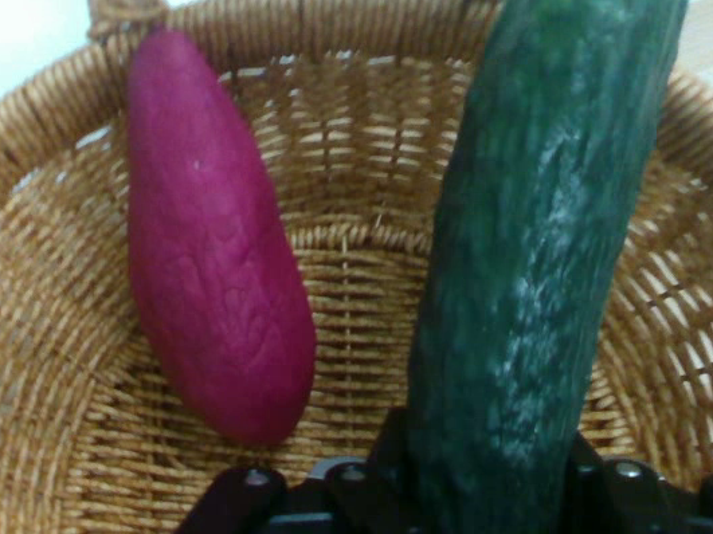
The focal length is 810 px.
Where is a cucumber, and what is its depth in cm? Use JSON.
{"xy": [537, 289], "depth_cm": 13.3}
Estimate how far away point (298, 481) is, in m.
0.249
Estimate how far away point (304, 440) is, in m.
0.253
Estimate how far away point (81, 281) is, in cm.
25.8
